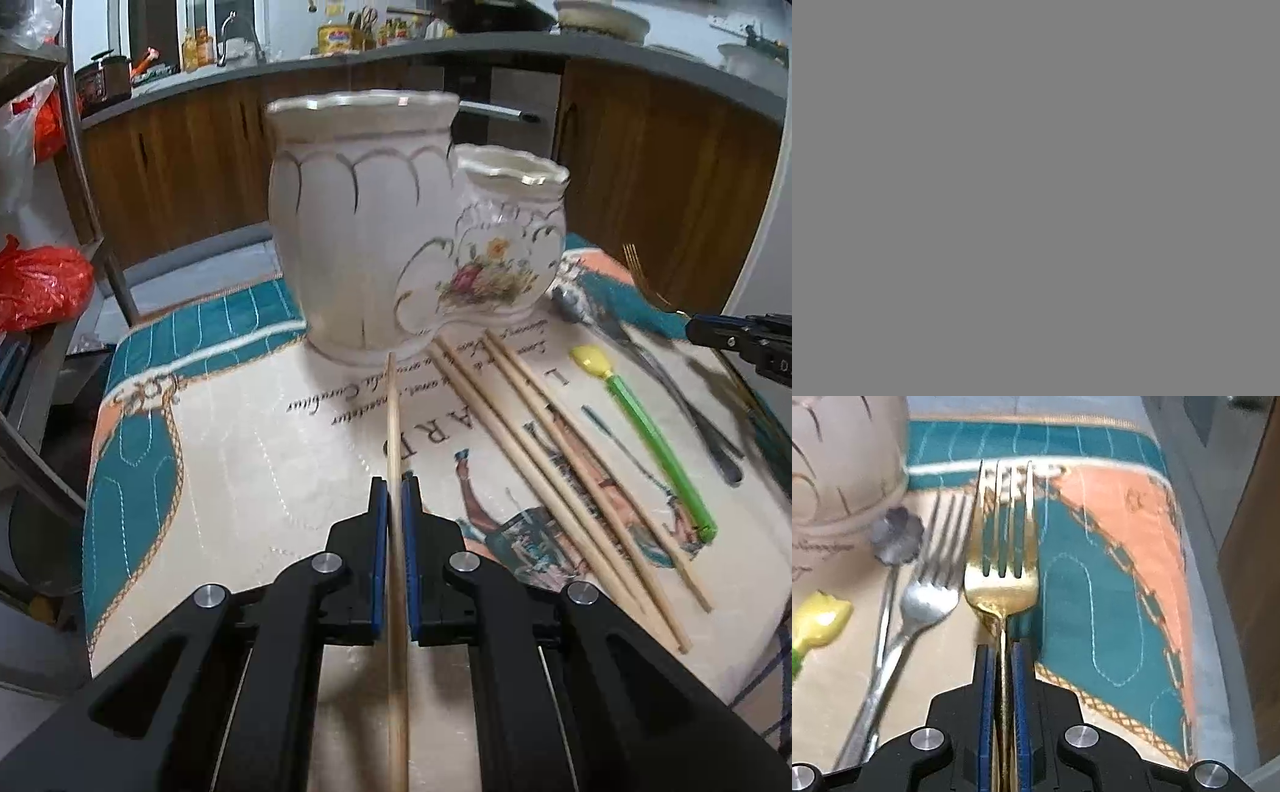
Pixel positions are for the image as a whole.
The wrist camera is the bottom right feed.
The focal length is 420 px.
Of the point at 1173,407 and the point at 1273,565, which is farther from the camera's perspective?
the point at 1173,407

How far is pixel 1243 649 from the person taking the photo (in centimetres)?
60.0

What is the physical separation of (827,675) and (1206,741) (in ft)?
1.978

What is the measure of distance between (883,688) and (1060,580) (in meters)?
0.084

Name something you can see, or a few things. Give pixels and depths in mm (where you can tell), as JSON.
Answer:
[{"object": "gold fork", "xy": [1003, 540]}, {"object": "silver fork", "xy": [923, 595], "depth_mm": 173}, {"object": "silver spoon", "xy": [896, 533], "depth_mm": 184}]

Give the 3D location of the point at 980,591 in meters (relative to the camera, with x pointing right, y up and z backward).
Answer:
(-0.019, 0.001, -0.143)

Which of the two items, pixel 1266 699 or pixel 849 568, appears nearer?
pixel 849 568

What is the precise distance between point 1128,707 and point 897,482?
0.507ft

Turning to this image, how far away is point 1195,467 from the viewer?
0.831 metres

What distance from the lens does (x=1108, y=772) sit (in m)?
0.073

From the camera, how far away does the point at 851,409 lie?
14.9cm

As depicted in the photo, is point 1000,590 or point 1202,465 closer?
point 1000,590

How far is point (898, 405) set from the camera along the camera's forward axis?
0.570 ft

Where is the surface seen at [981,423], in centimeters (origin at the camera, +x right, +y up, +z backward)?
(-3.5, 11.1, -25.5)

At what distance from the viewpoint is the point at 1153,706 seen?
0.141 m

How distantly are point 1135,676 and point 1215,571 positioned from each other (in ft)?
2.150

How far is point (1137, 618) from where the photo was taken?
0.540ft

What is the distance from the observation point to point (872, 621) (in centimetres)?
16.4
